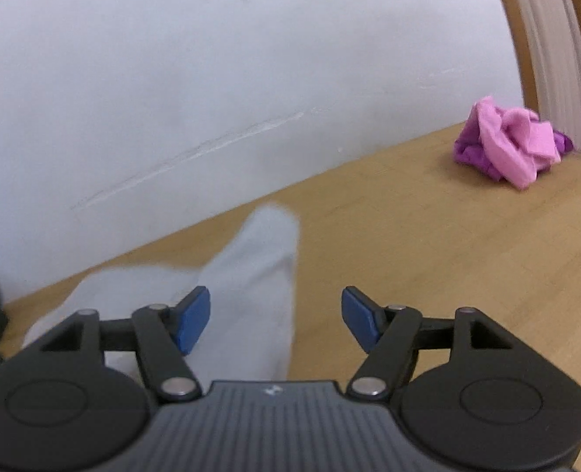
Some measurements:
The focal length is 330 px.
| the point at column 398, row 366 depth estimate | 6.9 centimeters |
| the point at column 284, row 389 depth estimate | 6.0 centimeters |
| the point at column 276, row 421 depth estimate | 5.1 centimeters |
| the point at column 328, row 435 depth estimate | 4.7 centimeters |
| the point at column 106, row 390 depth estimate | 5.2 centimeters |
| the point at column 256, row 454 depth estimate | 4.3 centimeters |
